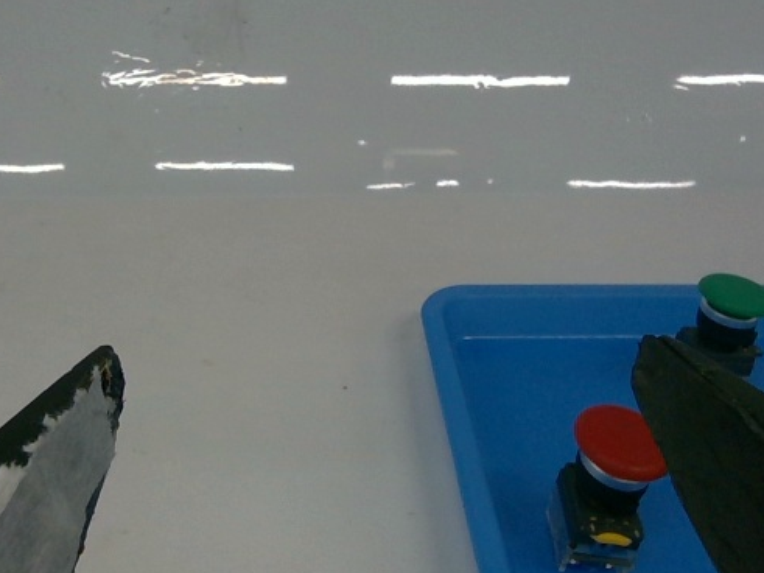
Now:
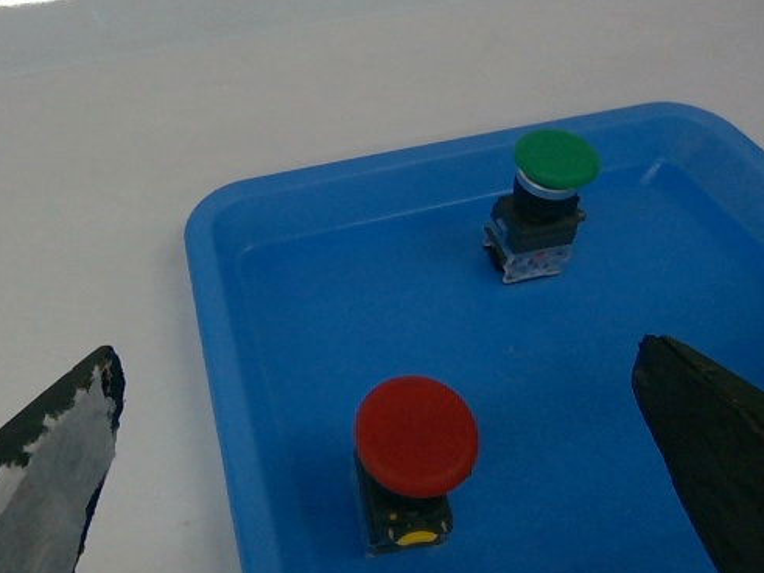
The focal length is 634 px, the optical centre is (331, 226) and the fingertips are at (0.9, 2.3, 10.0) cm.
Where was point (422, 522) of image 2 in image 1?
[618, 527]
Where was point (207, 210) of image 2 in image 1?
[438, 300]
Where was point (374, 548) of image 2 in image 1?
[570, 557]
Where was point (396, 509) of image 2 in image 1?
[595, 514]
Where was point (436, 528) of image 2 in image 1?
[630, 534]
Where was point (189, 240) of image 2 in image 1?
[425, 318]
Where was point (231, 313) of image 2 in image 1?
[459, 370]
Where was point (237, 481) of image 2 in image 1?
[470, 495]
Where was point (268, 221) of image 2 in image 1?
[483, 320]
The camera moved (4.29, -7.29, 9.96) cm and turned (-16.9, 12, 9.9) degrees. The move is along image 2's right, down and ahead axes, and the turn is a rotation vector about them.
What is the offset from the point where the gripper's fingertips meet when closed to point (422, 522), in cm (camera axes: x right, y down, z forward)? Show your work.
Match in image 1: (618, 527)
Lens distortion: small
With the camera's turn undone = (618, 527) rotated by (16.9, -12, -9.9) degrees = (480, 274)
Parallax in y = 274 − 522 = -248 px
Pixels from centre = 274 − 226 = 48 px
Depth = (focal length × move down − pixels from centre × move ahead) ÷ parallax = (634 × (-7.29) − 48 × 9.96) ÷ (-248) = (-4621.86 − 478.08) ÷ (-248) = -5099.94 ÷ (-248) = 20.6 cm
Right of the camera = (x − centre x) × depth ÷ focal length = (422 − 331) × 20.6 ÷ 634 = 3.0 cm
Down from the camera = (y − centre y) × depth ÷ focal length = (522 − 226) × 20.6 ÷ 634 = 9.6 cm
Offset = (right, down, depth) − fingertips = (3.0, 9.6, 20.6) − (0.9, 2.3, 10.0) = (2.1, 7.3, 10.6) cm
Would the fingertips close on that exact spot? no
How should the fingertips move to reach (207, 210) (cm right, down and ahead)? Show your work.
Match in image 1: (438, 300)
Lens distortion: small
With the camera's turn undone = (438, 300) rotated by (16.9, -12, -9.9) degrees = (299, 104)
Parallax in y = 104 − 210 = -106 px
Pixels from centre = 104 − 226 = -122 px
Depth = (focal length × move down − pixels from centre × move ahead) ÷ parallax = (634 × (-7.29) − (-122) × 9.96) ÷ (-106) = (-4621.86 − (-1215.12)) ÷ (-106) = -3406.74 ÷ (-106) = 32.1 cm
Right of the camera = (x − centre x) × depth ÷ focal length = (207 − 331) × 32.1 ÷ 634 = -6.3 cm
Down from the camera = (y − centre y) × depth ÷ focal length = (210 − 226) × 32.1 ÷ 634 = -0.8 cm
Offset = (right, down, depth) − fingertips = (-6.3, -0.8, 32.1) − (0.9, 2.3, 10.0) = (-7.2, -3.1, 22.1) cm
Would the fingertips close on that exact spot? no
